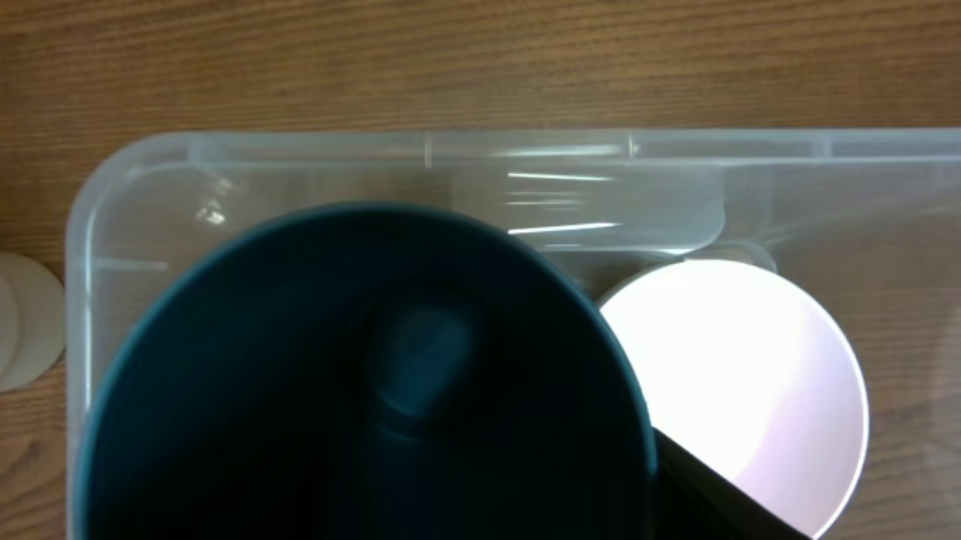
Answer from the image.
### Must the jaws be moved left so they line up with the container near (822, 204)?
no

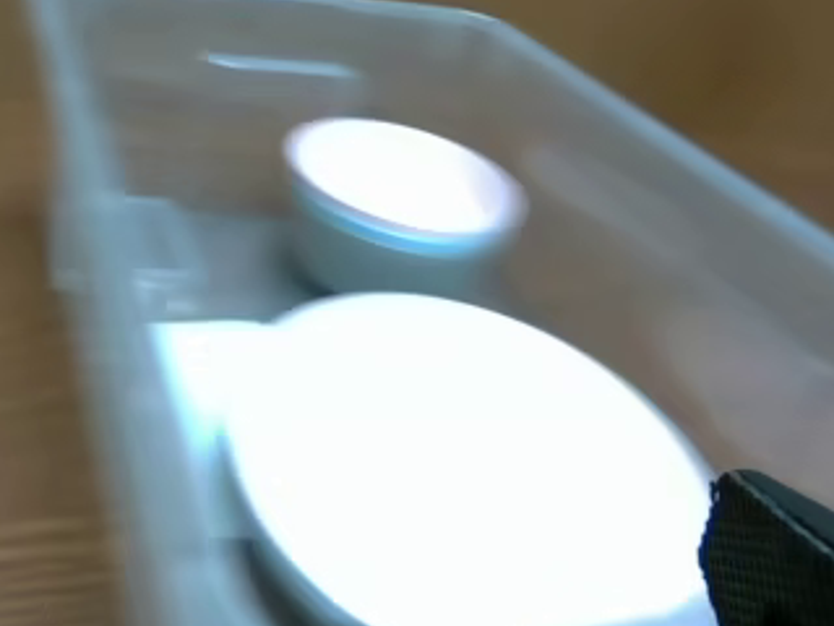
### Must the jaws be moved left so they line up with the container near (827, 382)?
no

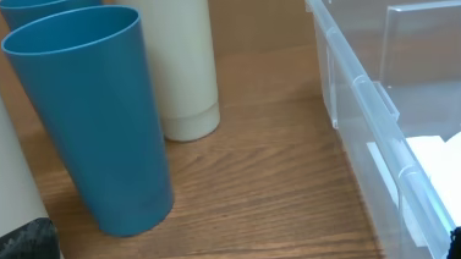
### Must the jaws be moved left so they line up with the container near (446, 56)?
no

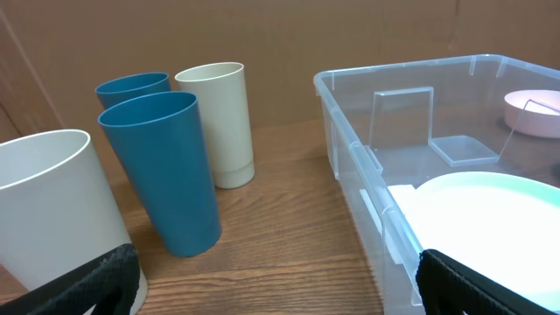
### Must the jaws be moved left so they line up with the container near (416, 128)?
no

